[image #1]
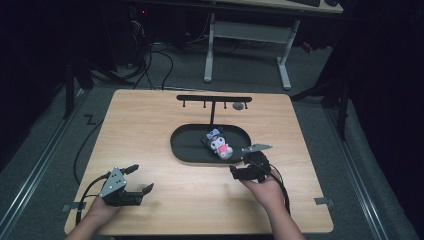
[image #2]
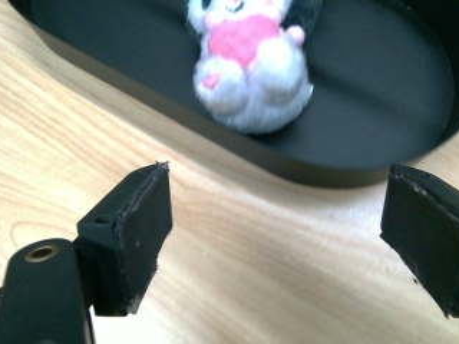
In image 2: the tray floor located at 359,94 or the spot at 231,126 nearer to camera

the spot at 231,126

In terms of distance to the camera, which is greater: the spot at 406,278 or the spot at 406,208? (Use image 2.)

the spot at 406,278

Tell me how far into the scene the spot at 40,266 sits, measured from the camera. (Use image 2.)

6.4cm

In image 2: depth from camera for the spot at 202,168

17.0cm

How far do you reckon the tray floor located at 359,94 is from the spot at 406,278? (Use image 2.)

10.3cm

